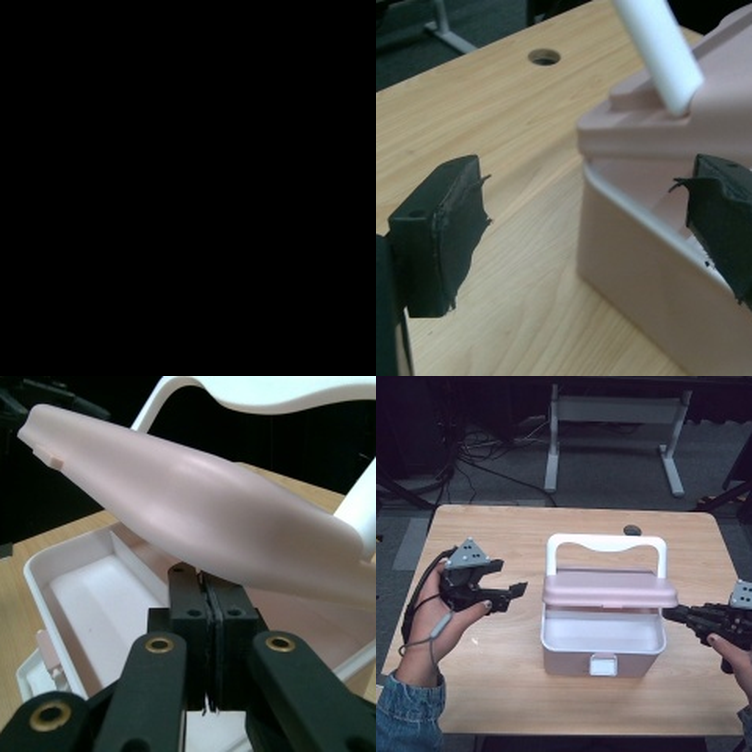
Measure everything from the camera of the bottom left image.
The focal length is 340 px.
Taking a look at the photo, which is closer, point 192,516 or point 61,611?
point 192,516

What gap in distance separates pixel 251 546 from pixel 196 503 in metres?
0.017

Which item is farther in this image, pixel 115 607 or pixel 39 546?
pixel 39 546

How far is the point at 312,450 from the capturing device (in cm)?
155.2

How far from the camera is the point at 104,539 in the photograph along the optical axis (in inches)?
11.59

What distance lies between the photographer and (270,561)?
88 mm

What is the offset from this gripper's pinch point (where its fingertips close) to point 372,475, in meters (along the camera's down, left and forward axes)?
(-0.037, -0.060, 0.007)

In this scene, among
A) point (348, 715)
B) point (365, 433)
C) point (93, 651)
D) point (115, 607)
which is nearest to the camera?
point (348, 715)

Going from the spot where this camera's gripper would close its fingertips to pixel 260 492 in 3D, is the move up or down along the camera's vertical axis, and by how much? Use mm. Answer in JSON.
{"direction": "up", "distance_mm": 23}

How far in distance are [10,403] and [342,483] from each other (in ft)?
5.542

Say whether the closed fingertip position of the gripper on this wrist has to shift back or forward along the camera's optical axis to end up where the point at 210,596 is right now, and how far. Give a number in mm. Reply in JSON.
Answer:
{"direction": "back", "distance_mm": 25}

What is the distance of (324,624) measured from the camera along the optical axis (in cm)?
21.0

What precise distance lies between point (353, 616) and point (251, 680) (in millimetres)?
143

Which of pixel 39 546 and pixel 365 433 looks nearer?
pixel 39 546

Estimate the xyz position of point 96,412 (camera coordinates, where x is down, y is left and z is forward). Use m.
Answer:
(-0.151, 0.091, 0.333)

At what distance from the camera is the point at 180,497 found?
86 millimetres

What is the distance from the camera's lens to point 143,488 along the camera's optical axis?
9.4 cm

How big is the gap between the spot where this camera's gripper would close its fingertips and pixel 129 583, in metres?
0.164

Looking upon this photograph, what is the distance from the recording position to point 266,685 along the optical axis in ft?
0.205

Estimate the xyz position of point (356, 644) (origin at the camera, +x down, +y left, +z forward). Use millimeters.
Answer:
(45, -94, 195)

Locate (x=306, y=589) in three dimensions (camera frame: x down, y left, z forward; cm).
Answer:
(0.7, -3.4, 10.0)

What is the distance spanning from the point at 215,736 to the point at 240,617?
12.1 cm

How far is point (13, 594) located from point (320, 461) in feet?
4.943

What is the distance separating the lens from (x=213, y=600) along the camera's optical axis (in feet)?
0.281

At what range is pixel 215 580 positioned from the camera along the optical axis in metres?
0.095

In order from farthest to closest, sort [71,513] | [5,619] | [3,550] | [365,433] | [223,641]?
[365,433] → [71,513] → [3,550] → [5,619] → [223,641]

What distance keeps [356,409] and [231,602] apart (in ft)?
5.664
